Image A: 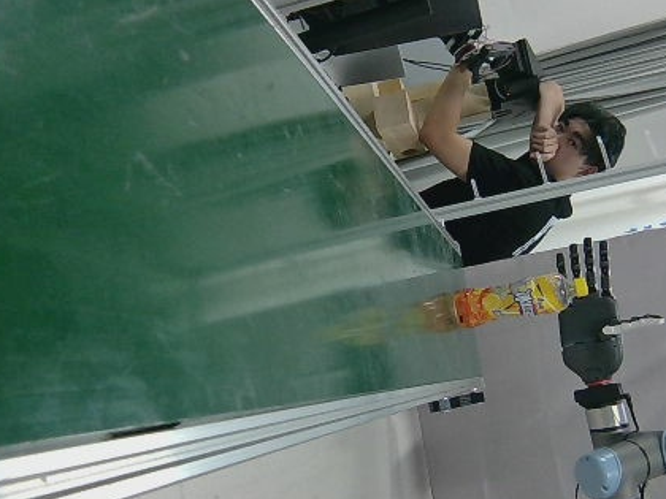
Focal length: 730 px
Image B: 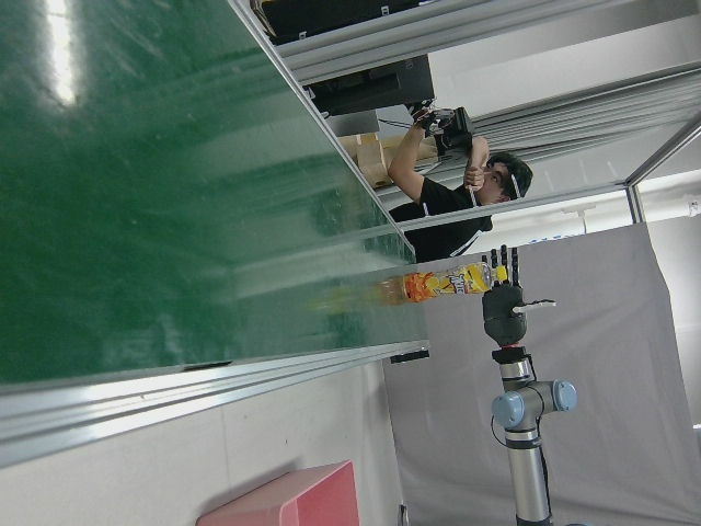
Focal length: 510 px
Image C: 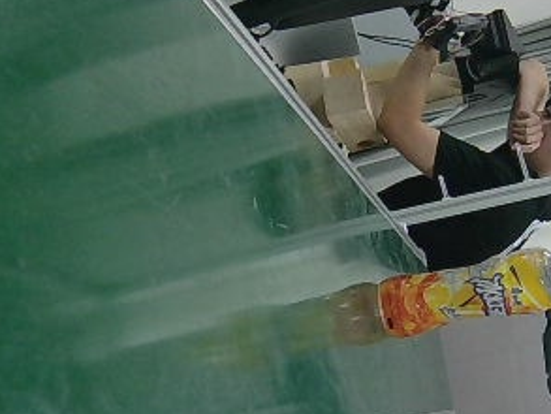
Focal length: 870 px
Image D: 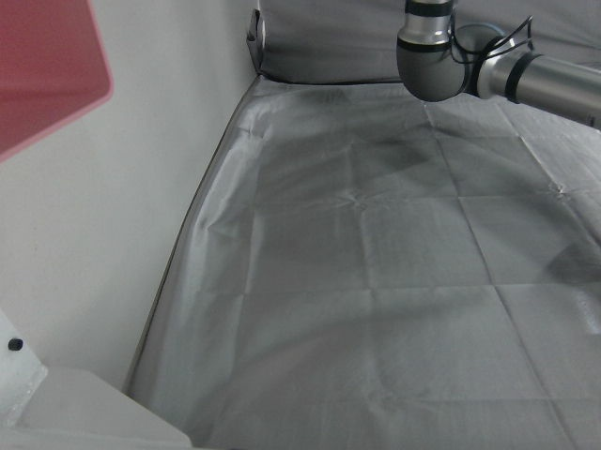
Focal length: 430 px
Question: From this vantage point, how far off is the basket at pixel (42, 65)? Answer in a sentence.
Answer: From the lens, the basket at pixel (42, 65) is about 30.4 cm away.

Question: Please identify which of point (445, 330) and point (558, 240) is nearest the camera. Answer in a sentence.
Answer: Between point (445, 330) and point (558, 240), the one more in the foreground is point (445, 330).

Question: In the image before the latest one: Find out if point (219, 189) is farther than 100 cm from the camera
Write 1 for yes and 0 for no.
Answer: 0

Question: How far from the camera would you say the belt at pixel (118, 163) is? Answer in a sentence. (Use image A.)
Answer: Along the camera's viewing axis, the belt at pixel (118, 163) is 24.6 cm out.

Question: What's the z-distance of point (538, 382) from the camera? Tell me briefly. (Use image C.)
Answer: Measured from the camera, point (538, 382) is 165.6 cm away.

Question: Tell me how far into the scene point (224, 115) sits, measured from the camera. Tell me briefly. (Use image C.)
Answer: The depth of point (224, 115) is 47.7 cm.

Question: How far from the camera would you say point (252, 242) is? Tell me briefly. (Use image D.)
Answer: The distance between the lens and point (252, 242) is 69.3 cm.

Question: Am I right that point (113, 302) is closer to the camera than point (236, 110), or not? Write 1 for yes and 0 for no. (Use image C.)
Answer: 1

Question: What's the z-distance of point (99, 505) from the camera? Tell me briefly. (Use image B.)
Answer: In camera coordinates, point (99, 505) has a depth of 42.4 cm.

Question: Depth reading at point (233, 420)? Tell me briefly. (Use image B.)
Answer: Point (233, 420) is at a depth of 67.7 cm.

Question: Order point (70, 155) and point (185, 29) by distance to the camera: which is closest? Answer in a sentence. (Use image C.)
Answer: Measured from the camera, the closer of point (70, 155) and point (185, 29) is point (70, 155).

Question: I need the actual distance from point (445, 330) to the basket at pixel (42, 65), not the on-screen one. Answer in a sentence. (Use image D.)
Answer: In the real scene, point (445, 330) and the basket at pixel (42, 65) are separated by 52.0 cm, point to point.

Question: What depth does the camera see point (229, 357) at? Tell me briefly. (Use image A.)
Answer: Measured from the camera, point (229, 357) is 30.3 cm away.

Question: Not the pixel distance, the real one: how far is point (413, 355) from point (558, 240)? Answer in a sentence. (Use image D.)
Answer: Measured in 3D, the distance from point (413, 355) to point (558, 240) is 34.3 cm.

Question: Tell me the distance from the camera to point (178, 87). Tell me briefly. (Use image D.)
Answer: The camera depth at point (178, 87) is 67.2 cm.

